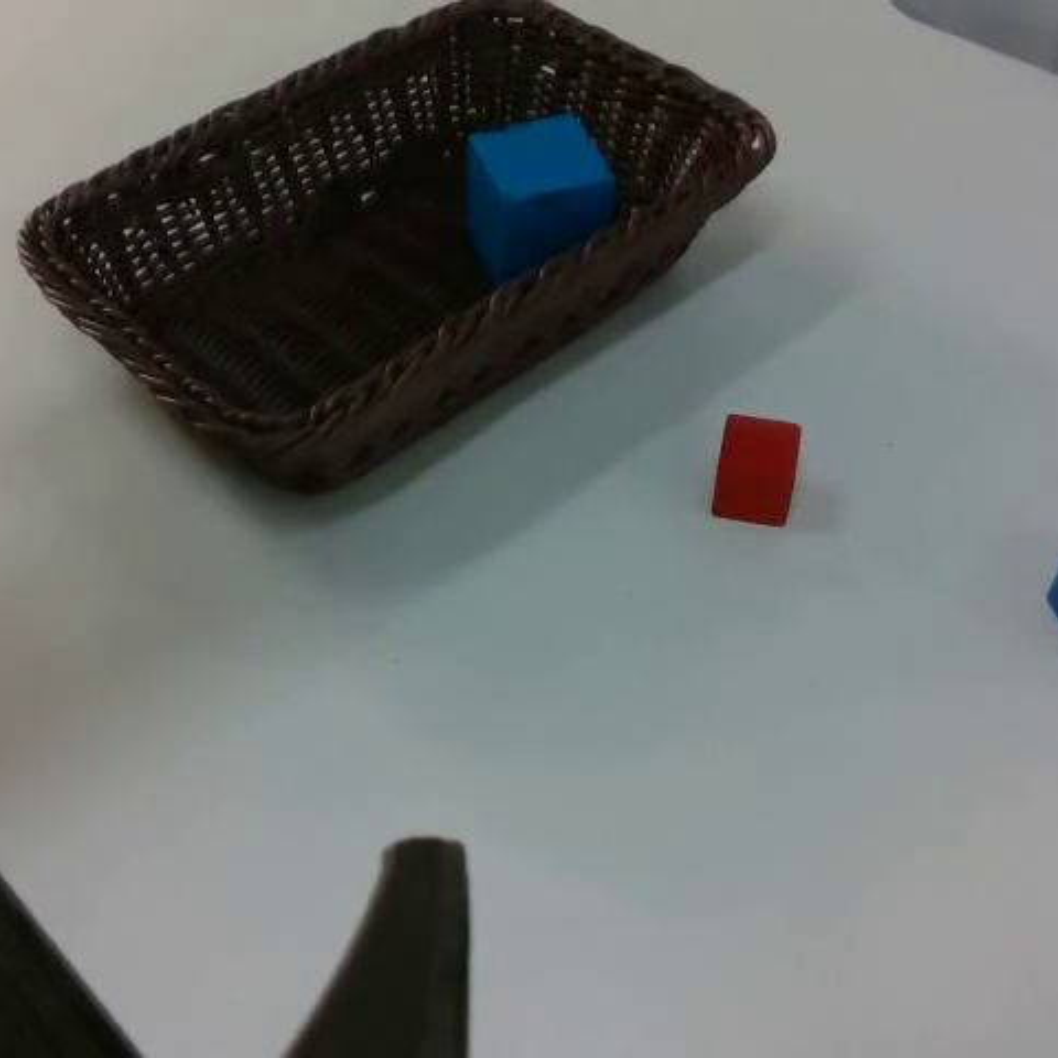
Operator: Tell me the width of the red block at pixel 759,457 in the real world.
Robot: 2.7 centimetres
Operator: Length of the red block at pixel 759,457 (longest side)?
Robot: 3.9 centimetres
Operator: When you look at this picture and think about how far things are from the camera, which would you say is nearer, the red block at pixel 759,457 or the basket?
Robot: the red block
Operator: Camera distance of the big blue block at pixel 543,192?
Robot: 55.9 centimetres
